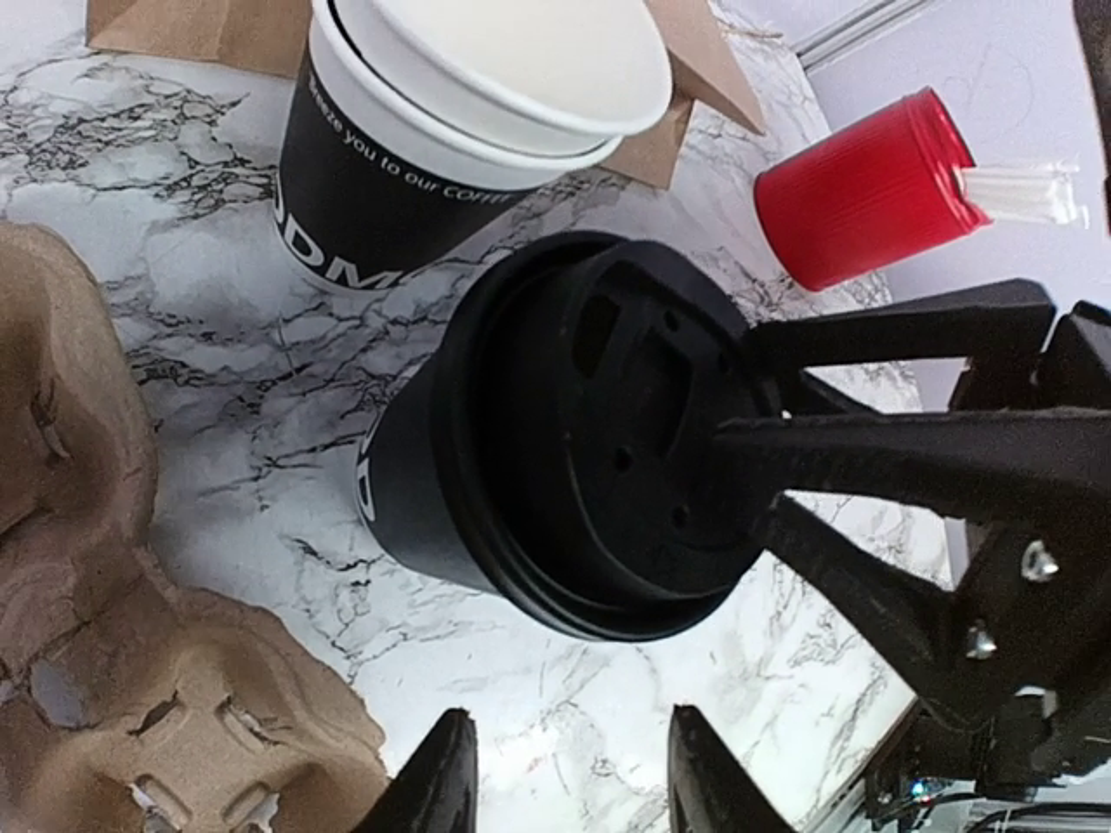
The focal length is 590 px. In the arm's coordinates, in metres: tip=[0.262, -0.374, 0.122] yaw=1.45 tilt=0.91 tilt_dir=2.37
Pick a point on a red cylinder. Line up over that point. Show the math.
Red cylinder: pixel (870, 198)
Going straight down, the gripper lands at: (369, 655)
Error right in the image ≈ 0.271 m
Error up in the image ≈ 0.256 m
Image right, in the arm's axes = (cos(yaw), sin(yaw)) = (cos(1.45), sin(1.45)) = (0.121, 0.993)
Image up, in the arm's axes = (-sin(yaw), cos(yaw)) = (-0.993, 0.121)
Move = error right × image right + error up × image up = 0.271 × (0.121, 0.993) + 0.256 × (-0.993, 0.121) = (-0.221, 0.300) m
Target = tip + move = (0.262, -0.374) + (-0.221, 0.300) = (0.041, -0.074) m
Distance to move = √((-0.221)² + 0.300²) = 0.373 m
Lined up to begin with (within 0.02 m)? 0.373 ≥ 0.02, so no
